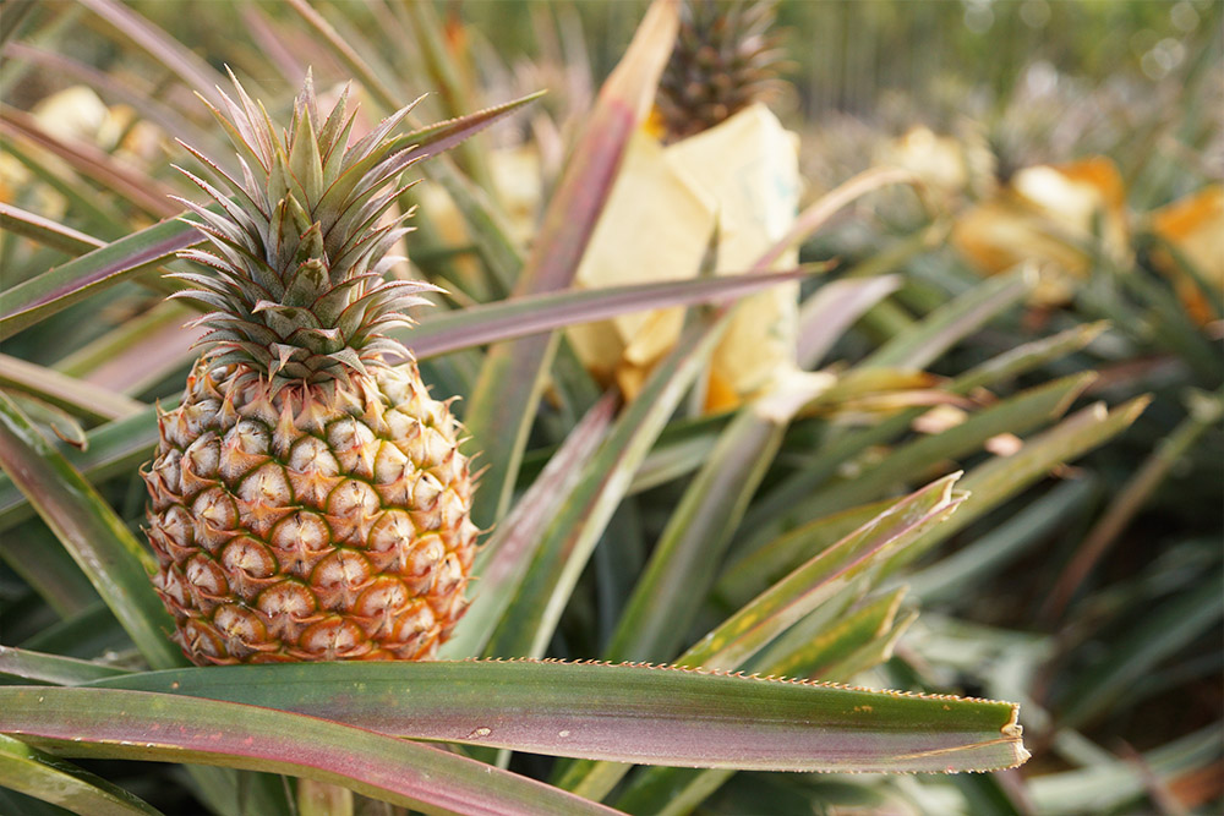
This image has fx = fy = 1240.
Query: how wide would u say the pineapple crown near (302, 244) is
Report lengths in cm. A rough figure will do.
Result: 12 cm
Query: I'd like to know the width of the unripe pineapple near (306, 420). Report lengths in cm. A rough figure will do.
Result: 12 cm
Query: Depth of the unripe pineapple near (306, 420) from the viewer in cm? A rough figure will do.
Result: 50 cm
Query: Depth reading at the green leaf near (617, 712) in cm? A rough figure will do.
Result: 48 cm
